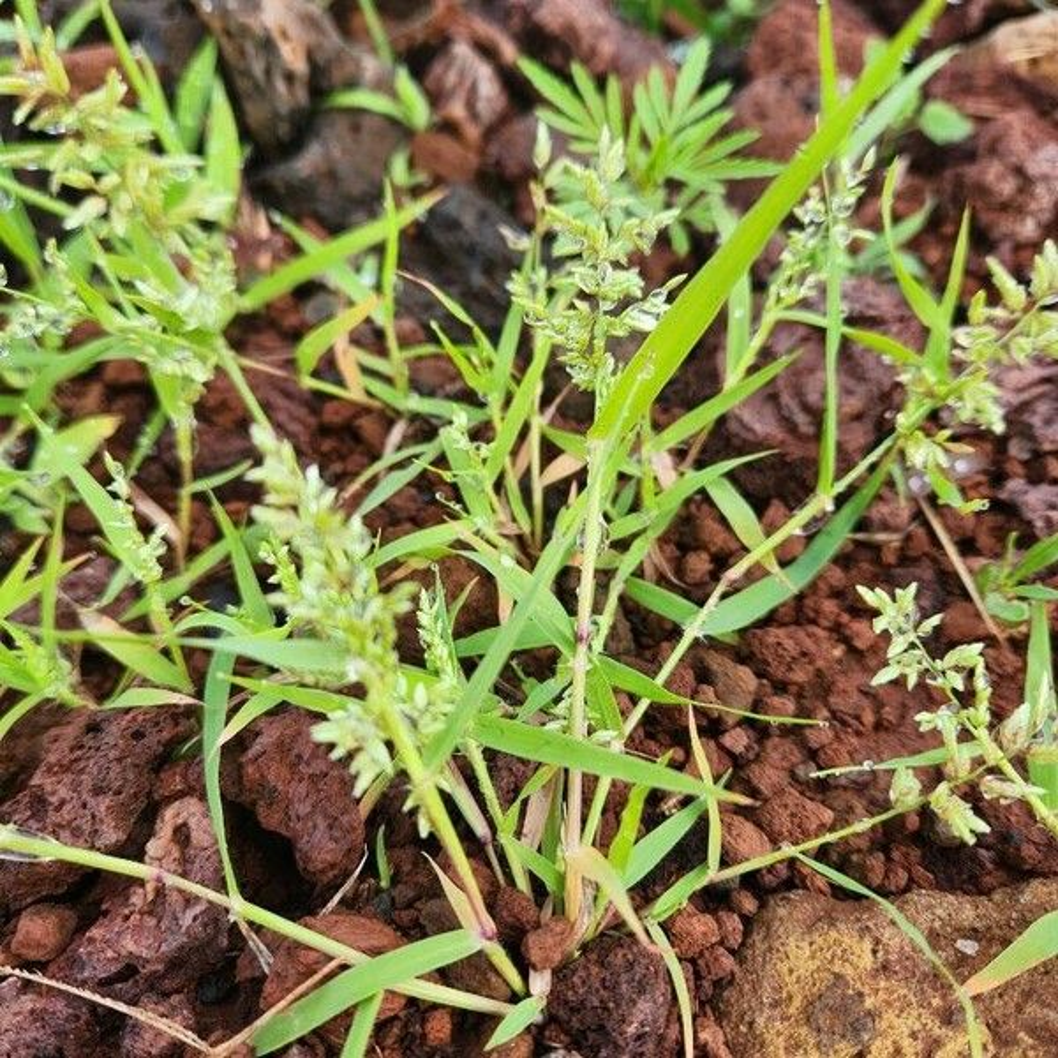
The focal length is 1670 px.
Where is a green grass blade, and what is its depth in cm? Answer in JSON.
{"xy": [584, 755], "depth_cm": 21.5}
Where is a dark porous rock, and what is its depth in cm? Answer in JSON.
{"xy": [157, 919], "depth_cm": 23.4}
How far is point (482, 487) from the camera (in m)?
0.265
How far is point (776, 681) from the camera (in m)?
0.265
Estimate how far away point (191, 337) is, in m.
0.270
